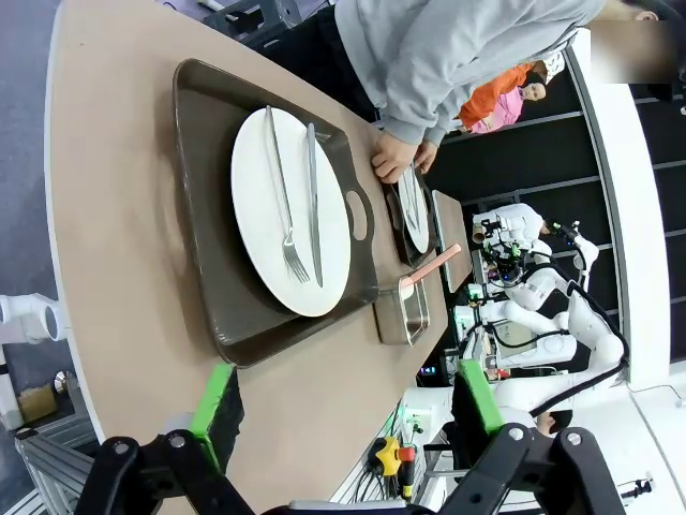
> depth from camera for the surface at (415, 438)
44.8 inches
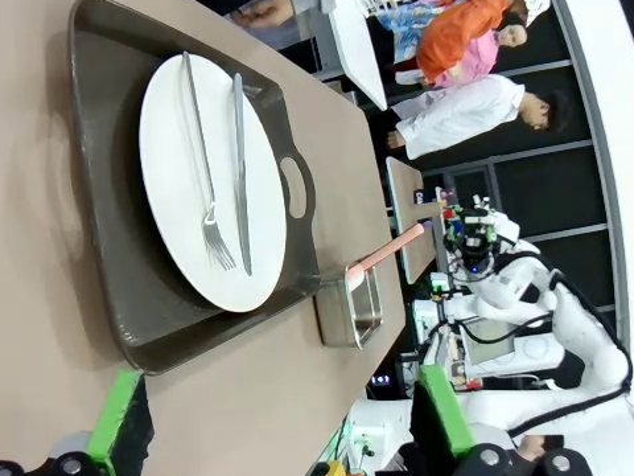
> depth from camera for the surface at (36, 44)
11.0 inches
